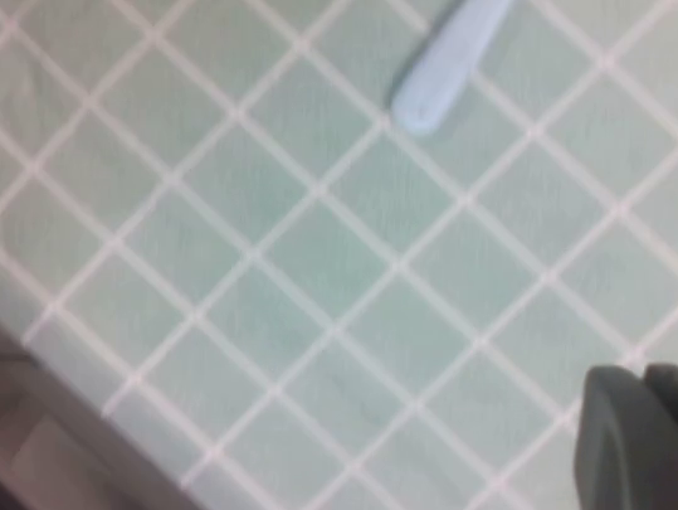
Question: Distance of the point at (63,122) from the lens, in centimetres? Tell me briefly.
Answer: Along the camera's viewing axis, the point at (63,122) is 33.3 centimetres out.

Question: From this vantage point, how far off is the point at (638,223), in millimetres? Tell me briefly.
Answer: From the lens, the point at (638,223) is about 313 millimetres away.

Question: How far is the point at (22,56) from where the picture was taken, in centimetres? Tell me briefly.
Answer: The estimated depth of the point at (22,56) from the camera is 33.3 centimetres.

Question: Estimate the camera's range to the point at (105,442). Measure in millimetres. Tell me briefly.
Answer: Relative to the camera, the point at (105,442) sits at a depth of 339 millimetres.

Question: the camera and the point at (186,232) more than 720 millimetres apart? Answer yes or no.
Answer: no

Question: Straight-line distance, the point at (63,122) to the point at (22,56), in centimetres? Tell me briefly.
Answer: Straight-line distance, the point at (63,122) to the point at (22,56): 3.3 centimetres.

